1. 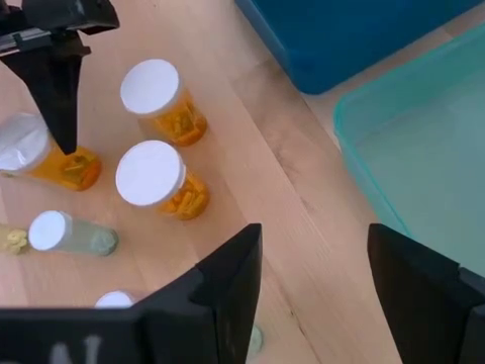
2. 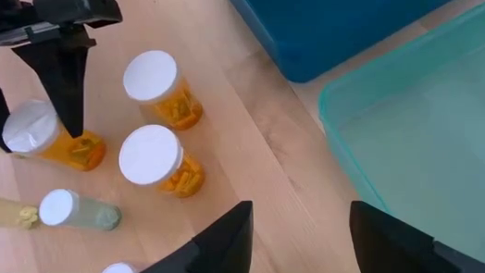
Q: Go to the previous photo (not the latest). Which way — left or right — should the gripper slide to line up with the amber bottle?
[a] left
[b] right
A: a
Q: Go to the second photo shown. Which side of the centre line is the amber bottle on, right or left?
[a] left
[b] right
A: a
